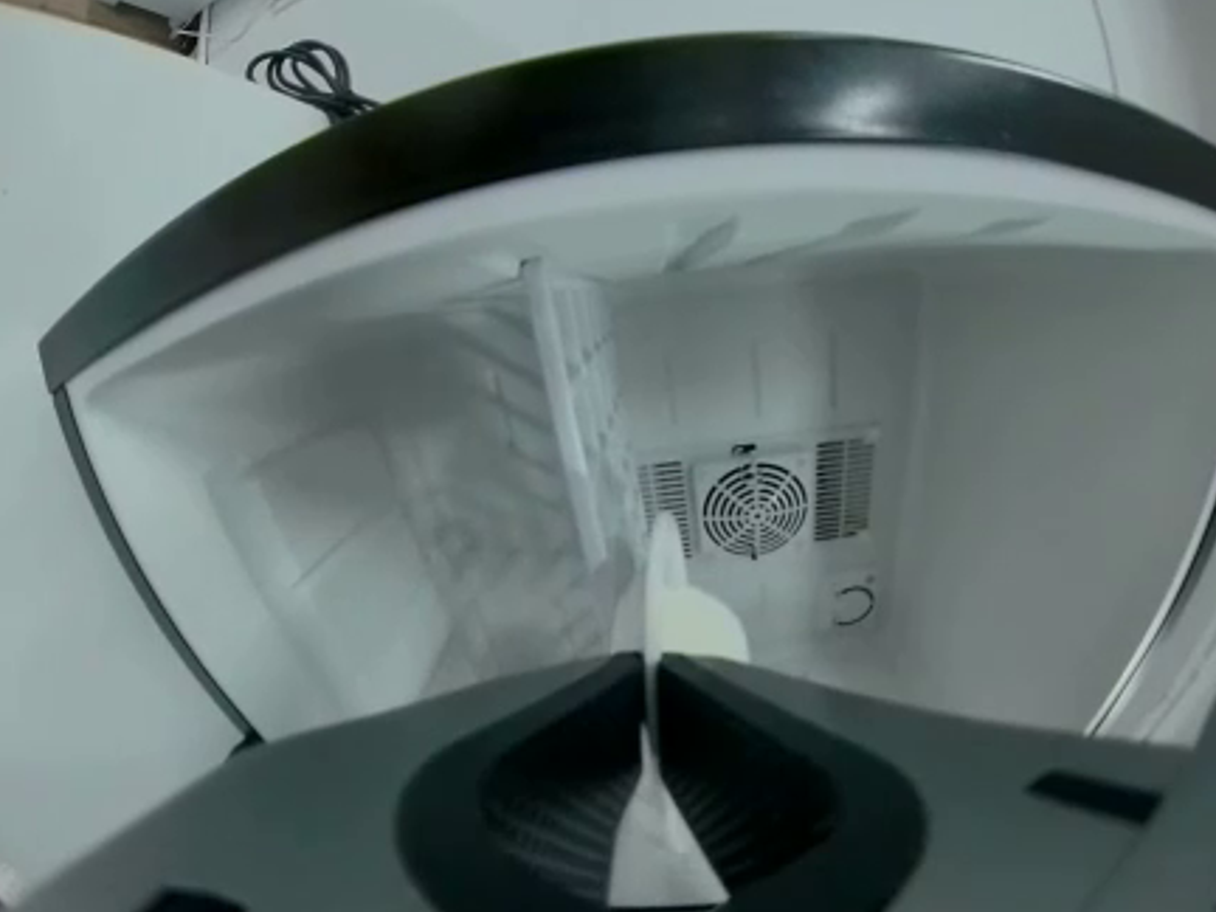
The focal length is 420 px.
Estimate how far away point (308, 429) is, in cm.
19.1
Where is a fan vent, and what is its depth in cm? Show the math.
Location: (752, 510)
Endpoints: (717, 546), (789, 474)
Size in pixels = √((789 - 717)² + (546 - 474)²) = 102 px
Physical size ≈ 7.7 cm
Depth = focal length × physical size / size in pixels = 420 × 7.7 / 102 = 31.7 cm
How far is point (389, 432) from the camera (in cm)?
26.5
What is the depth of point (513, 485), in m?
0.311
